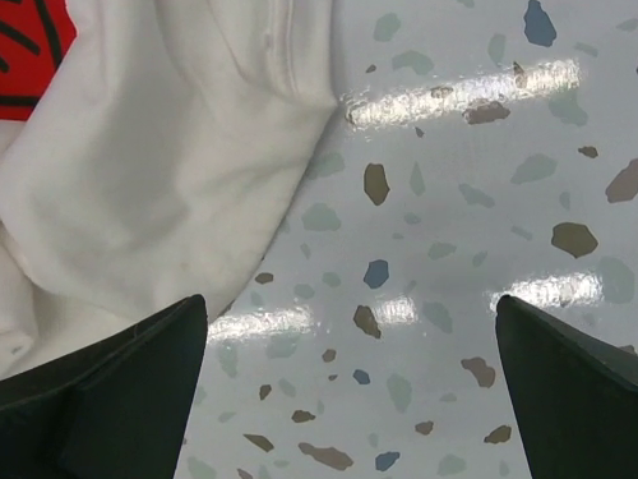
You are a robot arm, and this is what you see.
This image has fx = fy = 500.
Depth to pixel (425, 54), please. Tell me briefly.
Pixel (425, 54) appears at a camera distance of 23.4 cm.
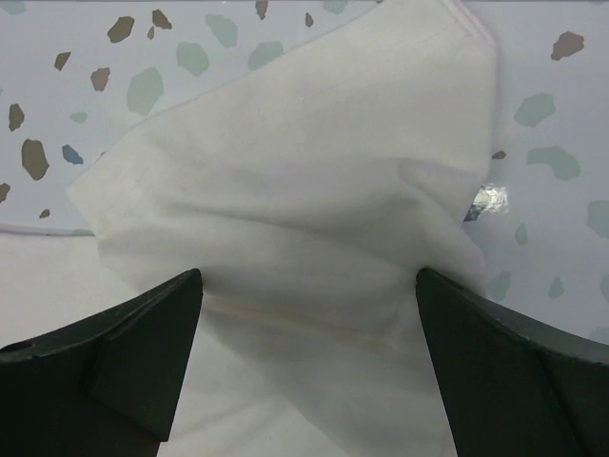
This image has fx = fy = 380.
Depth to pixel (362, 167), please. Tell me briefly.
Pixel (362, 167) appears at a camera distance of 14.4 cm.
